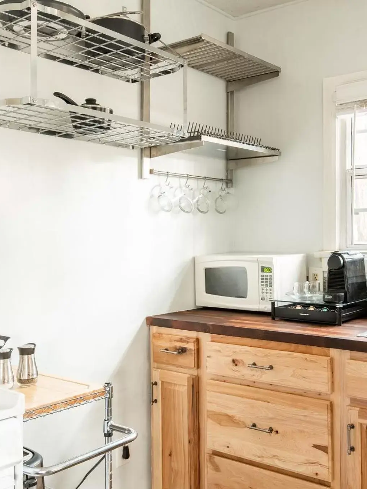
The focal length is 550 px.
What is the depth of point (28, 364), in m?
1.750
